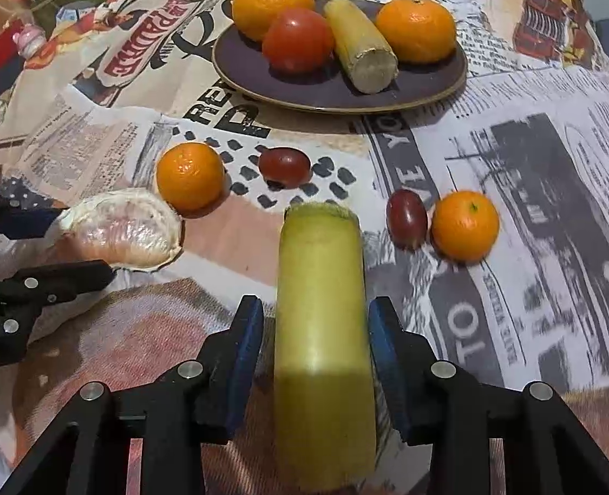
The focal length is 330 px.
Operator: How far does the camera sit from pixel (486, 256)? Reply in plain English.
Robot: The z-distance from the camera to pixel (486, 256) is 15 cm.
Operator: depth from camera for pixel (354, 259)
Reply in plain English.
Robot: The camera's distance to pixel (354, 259) comes out to 12 cm.
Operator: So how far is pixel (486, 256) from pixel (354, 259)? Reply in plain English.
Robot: Measured point to point, pixel (486, 256) and pixel (354, 259) are 8 cm apart.
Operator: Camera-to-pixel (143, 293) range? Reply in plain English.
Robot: The camera is separated from pixel (143, 293) by 15 cm.
